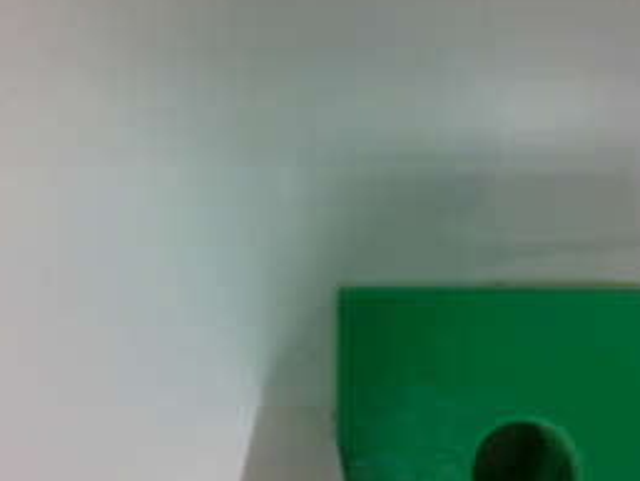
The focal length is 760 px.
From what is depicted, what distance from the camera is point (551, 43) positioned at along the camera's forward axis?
157 millimetres

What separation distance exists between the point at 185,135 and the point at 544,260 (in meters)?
0.077

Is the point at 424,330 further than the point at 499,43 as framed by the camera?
No

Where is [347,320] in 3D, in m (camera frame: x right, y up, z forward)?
(0.004, -0.013, 0.125)

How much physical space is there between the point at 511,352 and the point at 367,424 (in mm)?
26

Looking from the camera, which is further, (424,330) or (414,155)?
(414,155)

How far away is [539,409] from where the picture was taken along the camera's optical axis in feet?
0.412

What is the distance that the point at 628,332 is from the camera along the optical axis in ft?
0.413

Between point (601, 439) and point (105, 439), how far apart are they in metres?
0.092

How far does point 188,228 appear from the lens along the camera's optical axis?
0.504 feet

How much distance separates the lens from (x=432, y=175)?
156mm

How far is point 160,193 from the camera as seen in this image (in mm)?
153

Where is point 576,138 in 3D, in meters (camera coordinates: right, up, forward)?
(0.052, 0.021, 0.157)

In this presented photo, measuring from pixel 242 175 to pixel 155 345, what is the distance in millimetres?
38

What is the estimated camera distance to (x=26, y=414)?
0.499ft

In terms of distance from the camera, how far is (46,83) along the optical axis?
0.501 ft

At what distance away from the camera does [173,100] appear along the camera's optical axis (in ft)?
0.504

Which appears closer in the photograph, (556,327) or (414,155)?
(556,327)

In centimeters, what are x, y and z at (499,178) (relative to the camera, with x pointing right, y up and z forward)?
(3.7, 1.3, 15.6)

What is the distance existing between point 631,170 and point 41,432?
0.129 metres

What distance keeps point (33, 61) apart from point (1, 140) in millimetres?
17
